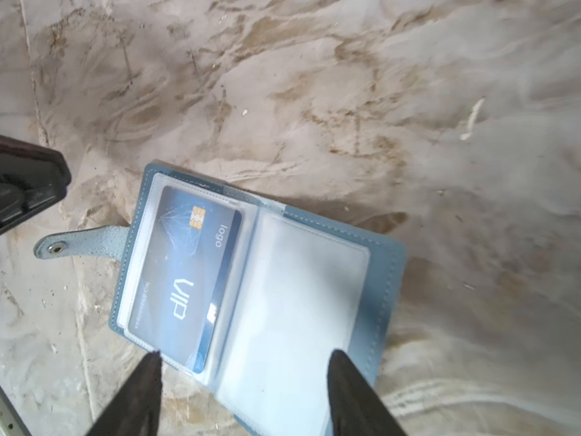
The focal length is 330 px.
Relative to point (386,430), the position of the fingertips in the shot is higher.
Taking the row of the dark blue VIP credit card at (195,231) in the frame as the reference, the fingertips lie below it.
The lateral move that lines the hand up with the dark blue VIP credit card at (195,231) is 1.0 inches left.
